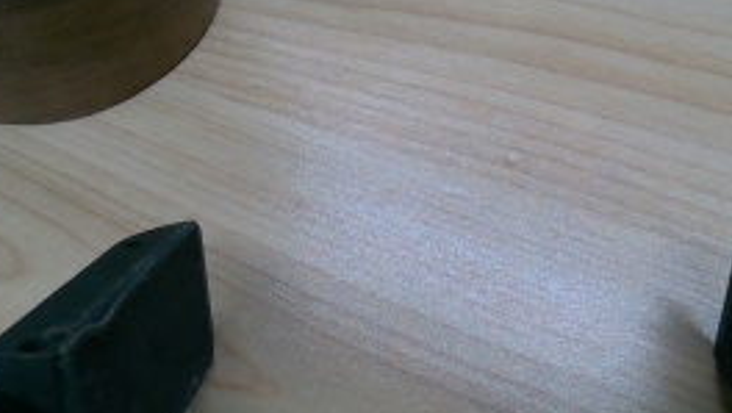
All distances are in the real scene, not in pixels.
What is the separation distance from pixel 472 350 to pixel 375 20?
7.7 centimetres

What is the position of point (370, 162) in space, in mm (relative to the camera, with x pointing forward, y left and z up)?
(117, -1, 8)

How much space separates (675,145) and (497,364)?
5.8 cm

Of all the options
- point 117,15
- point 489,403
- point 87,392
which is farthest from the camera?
point 117,15

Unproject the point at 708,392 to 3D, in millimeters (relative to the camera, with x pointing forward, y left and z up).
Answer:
(91, -55, -30)

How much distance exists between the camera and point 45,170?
12.1 centimetres

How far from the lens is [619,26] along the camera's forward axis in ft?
0.429

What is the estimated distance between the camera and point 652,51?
12.7 centimetres

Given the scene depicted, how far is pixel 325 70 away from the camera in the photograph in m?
0.129

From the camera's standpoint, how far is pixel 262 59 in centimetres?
13.2

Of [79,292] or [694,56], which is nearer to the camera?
[79,292]

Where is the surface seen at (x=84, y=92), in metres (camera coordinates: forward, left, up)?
(0.123, 0.054, 0.022)

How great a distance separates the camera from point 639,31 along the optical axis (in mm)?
129

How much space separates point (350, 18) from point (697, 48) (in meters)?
0.076

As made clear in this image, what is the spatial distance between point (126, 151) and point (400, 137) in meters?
0.054

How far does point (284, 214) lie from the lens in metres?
0.113

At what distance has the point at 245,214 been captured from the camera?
11.3cm

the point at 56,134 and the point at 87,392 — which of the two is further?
the point at 56,134

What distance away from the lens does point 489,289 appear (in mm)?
103

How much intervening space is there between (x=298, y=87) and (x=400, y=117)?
2.3 cm

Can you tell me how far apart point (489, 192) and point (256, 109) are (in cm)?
5.0

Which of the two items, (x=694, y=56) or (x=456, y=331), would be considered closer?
(x=456, y=331)

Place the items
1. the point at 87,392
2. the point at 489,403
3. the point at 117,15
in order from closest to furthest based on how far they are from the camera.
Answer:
the point at 87,392
the point at 489,403
the point at 117,15
